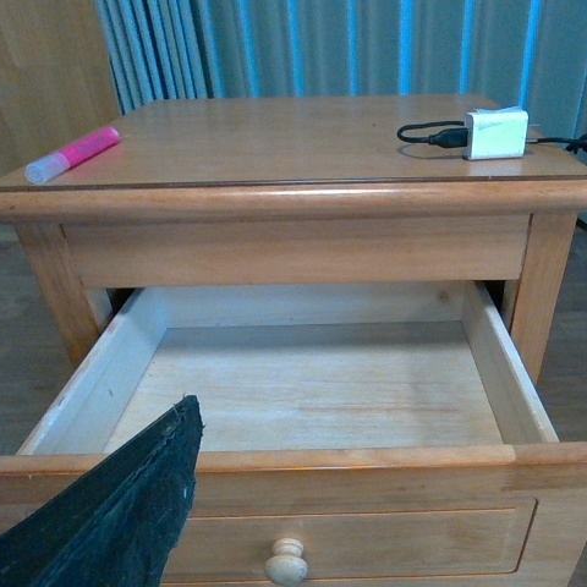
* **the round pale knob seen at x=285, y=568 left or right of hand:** Left.
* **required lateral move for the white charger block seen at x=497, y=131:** Right.
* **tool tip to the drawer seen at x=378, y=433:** 33.5 cm.
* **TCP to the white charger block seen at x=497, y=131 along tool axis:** 34.2 cm.
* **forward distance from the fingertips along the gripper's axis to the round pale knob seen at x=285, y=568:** 8.6 cm.
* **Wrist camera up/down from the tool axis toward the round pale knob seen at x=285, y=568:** Down.
